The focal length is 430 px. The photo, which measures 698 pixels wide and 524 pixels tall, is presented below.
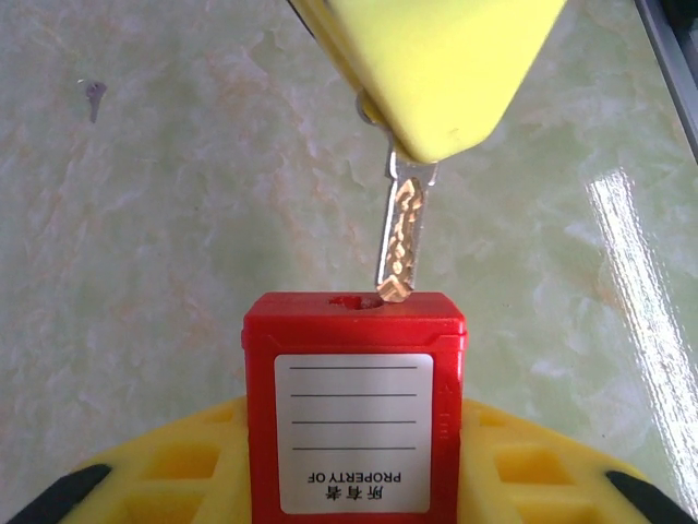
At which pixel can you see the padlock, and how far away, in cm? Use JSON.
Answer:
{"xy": [354, 404], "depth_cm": 7.3}

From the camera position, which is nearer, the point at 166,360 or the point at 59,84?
the point at 166,360

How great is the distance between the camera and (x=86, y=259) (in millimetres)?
367

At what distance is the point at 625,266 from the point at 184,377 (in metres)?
0.304

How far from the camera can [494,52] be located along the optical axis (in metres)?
0.060

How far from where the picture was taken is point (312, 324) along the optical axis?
7.1 cm

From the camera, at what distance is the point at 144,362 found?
0.325 m

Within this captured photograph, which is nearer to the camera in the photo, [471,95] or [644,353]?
[471,95]

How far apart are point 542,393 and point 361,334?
221 mm

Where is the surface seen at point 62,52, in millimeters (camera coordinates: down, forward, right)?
(-221, 449, -303)

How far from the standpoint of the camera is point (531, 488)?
58 millimetres

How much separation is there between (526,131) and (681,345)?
16.2cm

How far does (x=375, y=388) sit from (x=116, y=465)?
0.134 ft

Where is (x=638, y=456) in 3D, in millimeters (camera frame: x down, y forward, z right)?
(106, 230, 157)

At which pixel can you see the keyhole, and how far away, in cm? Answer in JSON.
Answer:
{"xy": [365, 300], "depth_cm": 8.2}

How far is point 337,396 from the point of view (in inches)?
2.86

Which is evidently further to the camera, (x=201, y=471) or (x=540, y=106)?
(x=540, y=106)

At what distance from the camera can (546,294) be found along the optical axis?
26.4cm

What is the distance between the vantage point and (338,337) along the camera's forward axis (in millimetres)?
71
